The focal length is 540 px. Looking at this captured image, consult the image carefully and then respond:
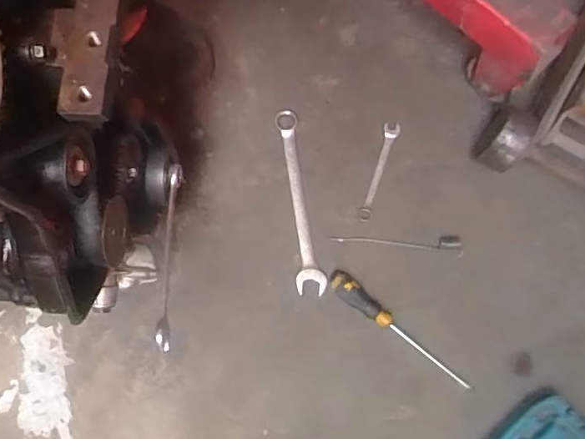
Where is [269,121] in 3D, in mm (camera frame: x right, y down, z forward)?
(-37, -155, 850)

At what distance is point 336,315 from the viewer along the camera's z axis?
0.790 m

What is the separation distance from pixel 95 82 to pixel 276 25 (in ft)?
1.989

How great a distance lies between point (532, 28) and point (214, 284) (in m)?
0.548

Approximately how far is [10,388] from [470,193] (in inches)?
28.81

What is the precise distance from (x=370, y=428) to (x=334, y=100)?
0.494 meters

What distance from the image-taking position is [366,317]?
0.788 m

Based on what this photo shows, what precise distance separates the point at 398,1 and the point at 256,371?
25.07 inches

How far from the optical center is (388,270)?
800 millimetres

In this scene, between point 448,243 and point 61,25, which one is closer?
point 61,25

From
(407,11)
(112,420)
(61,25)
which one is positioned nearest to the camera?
(61,25)

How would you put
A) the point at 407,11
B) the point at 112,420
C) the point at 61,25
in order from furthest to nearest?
the point at 407,11 → the point at 112,420 → the point at 61,25

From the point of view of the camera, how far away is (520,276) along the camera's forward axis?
813 mm

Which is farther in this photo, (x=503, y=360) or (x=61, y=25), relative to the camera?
(x=503, y=360)

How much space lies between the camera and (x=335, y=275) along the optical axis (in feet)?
2.599

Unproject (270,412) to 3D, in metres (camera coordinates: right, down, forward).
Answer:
(-0.031, 0.276, 0.769)

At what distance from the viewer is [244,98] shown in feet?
2.815

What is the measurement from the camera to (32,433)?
0.749 m

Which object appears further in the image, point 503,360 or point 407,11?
point 407,11

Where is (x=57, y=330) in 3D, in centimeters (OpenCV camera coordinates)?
(-34.5, 16.2, 77.8)

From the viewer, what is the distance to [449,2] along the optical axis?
736 millimetres

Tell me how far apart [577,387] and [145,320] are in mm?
630

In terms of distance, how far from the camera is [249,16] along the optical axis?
0.889 meters
